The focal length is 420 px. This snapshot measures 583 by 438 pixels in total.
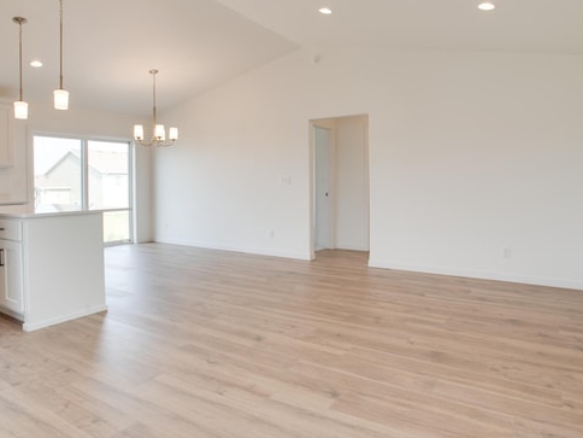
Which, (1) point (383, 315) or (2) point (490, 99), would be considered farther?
(2) point (490, 99)

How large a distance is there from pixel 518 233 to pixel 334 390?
3447mm

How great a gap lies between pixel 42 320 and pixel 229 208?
4054 millimetres

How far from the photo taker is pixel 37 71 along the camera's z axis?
553 centimetres

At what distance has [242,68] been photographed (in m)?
6.66

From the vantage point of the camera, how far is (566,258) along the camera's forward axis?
4.63 metres

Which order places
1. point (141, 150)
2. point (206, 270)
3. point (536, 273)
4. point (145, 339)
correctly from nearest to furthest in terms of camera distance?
point (145, 339) → point (536, 273) → point (206, 270) → point (141, 150)

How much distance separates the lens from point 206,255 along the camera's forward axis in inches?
271

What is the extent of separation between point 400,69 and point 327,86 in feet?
3.63

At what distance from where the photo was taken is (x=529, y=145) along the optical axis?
470cm

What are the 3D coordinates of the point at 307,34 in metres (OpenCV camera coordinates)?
(0.20, -2.32, 5.24)

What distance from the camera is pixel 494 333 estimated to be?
334 centimetres

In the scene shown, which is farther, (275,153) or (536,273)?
(275,153)

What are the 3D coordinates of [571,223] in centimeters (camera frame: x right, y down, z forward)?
(302, 5, 456)

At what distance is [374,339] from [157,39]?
4382 millimetres

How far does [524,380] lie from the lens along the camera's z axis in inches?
101

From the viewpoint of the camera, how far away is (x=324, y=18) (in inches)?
179

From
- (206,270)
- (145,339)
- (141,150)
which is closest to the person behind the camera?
(145,339)

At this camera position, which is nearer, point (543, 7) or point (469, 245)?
point (543, 7)

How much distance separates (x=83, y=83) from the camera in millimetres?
6164

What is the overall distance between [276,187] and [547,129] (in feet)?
12.3

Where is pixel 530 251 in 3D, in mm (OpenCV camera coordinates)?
(2709, 365, 4802)

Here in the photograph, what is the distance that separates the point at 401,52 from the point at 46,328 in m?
4.95
